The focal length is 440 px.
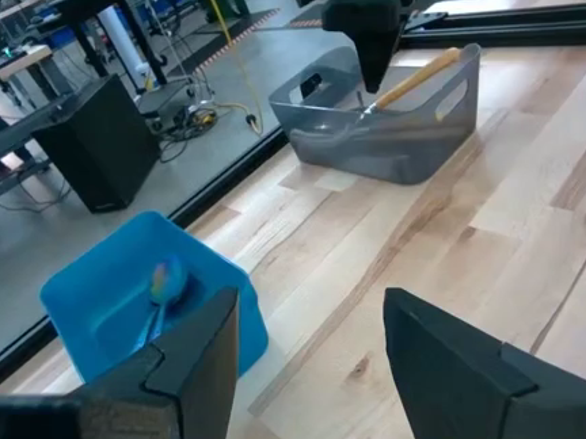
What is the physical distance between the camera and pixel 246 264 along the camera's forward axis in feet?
1.372

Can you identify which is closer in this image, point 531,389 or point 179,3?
point 531,389

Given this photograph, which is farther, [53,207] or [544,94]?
[53,207]

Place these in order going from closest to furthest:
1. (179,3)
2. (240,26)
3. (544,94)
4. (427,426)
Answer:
(427,426) < (544,94) < (179,3) < (240,26)

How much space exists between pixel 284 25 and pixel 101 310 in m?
4.224

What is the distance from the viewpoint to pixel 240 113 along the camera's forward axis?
2978 mm

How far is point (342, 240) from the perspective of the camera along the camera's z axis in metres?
0.402

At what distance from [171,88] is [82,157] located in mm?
1457

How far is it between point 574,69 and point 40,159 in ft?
10.314

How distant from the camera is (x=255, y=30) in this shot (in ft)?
14.365

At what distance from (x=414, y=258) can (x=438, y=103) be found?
143 millimetres

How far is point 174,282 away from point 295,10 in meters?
4.583

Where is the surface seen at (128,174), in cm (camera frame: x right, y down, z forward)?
(-94.3, -25.9, 247.2)

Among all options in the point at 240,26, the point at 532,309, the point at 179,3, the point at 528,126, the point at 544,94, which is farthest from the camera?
the point at 240,26

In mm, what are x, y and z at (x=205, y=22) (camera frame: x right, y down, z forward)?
(-977, -2193, 4872)

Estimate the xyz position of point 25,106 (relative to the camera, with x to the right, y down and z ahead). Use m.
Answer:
(-1.765, -0.747, 2.809)

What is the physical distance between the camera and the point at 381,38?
0.419m

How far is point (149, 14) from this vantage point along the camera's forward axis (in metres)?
3.423

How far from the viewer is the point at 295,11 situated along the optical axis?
440.3 centimetres

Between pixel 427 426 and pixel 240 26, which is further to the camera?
pixel 240 26

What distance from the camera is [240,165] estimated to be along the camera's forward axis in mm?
539

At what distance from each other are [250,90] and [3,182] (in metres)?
1.760

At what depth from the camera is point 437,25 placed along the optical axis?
27.03 inches
